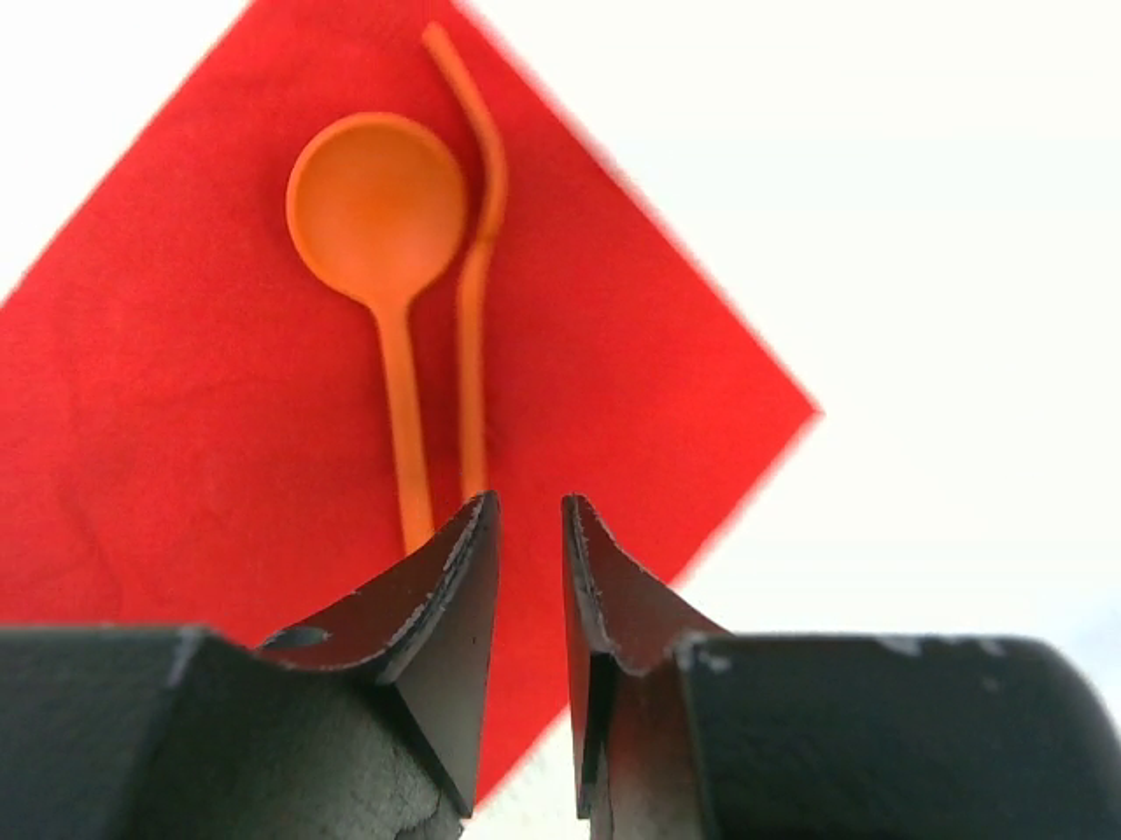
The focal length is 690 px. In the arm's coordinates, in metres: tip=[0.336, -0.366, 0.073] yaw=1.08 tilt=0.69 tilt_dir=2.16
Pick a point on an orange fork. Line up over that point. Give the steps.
Orange fork: at (475, 298)
Where the gripper would land: (477, 440)
Offset right in the picture ≈ 0.001 m
Offset up in the picture ≈ 0.039 m
Picture right, in the arm's axes = (cos(yaw), sin(yaw)) = (cos(1.08), sin(1.08)) = (0.471, 0.882)
Picture up, in the arm's axes = (-sin(yaw), cos(yaw)) = (-0.882, 0.471)
Move = offset right × picture right + offset up × picture up = 0.001 × (0.471, 0.882) + 0.039 × (-0.882, 0.471) = (-0.034, 0.019) m
Goal = tip + move = (0.336, -0.366) + (-0.034, 0.019) = (0.302, -0.347) m
Distance to move = √((-0.034)² + 0.019²) = 0.039 m
Already lined up (within 0.02 m)? 0.039 ≥ 0.02, so no
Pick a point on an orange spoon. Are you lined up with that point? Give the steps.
Orange spoon: at (377, 200)
Where the gripper would land: (477, 440)
Offset right in the picture ≈ -0.024 m
Offset up in the picture ≈ 0.064 m
Picture right, in the arm's axes = (cos(yaw), sin(yaw)) = (cos(1.08), sin(1.08)) = (0.471, 0.882)
Picture up, in the arm's axes = (-sin(yaw), cos(yaw)) = (-0.882, 0.471)
Move = offset right × picture right + offset up × picture up = -0.024 × (0.471, 0.882) + 0.064 × (-0.882, 0.471) = (-0.068, 0.009) m
Goal = tip + move = (0.336, -0.366) + (-0.068, 0.009) = (0.268, -0.357) m
Distance to move = √((-0.068)² + 0.009²) = 0.069 m
Lined up (within 0.02 m)? 0.069 ≥ 0.02, so no
